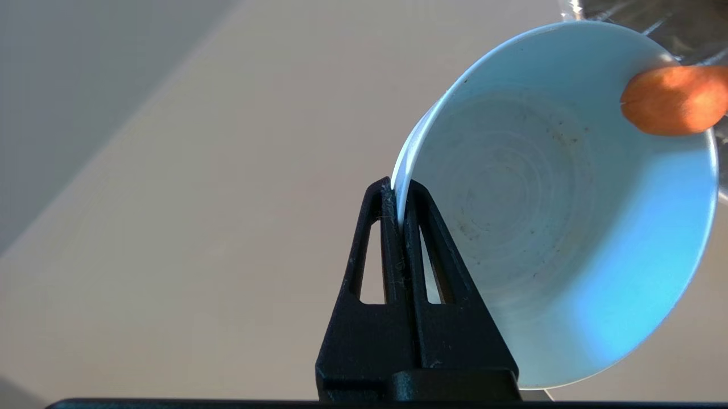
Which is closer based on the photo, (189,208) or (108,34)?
(108,34)

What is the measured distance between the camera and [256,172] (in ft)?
0.78

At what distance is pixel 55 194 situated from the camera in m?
0.22

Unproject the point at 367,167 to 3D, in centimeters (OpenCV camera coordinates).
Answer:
(0.1, -2.9, 25.2)

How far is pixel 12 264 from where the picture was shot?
22.5 cm

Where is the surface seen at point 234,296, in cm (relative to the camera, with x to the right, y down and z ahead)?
(-9.3, 6.1, 26.1)

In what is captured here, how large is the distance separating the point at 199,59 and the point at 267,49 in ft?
0.13

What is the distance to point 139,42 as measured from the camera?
20.2 cm

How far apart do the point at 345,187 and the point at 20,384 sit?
260 millimetres

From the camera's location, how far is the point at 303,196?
0.25m

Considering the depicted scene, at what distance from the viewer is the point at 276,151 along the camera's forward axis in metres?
0.24

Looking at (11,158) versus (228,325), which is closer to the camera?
(11,158)

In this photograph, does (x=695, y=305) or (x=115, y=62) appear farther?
(x=695, y=305)

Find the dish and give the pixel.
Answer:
(546, 227)

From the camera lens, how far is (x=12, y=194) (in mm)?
213

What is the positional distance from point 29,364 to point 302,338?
0.600 feet

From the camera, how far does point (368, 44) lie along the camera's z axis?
0.23 meters

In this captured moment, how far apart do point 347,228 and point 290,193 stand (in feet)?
0.15
